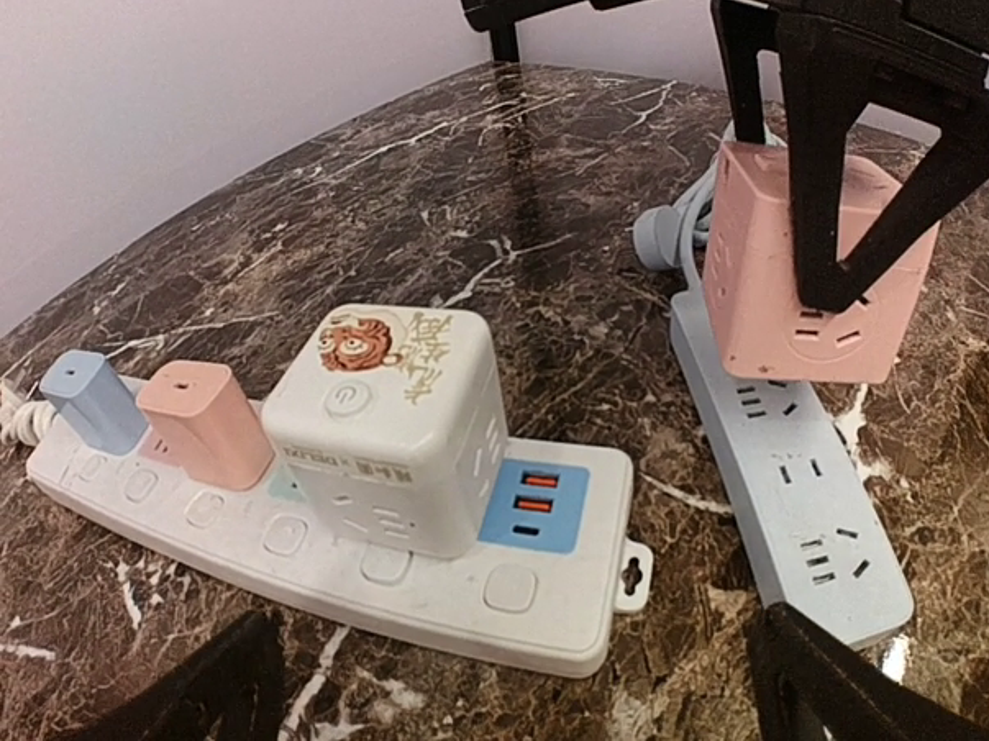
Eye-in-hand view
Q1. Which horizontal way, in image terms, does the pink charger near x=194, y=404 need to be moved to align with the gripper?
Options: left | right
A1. right

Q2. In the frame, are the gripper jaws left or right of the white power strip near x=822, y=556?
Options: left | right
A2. left

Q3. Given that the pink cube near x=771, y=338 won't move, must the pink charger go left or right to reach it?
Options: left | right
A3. right

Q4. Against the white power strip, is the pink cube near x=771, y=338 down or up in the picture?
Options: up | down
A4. up

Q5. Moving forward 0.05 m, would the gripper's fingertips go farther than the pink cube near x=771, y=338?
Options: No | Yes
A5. No

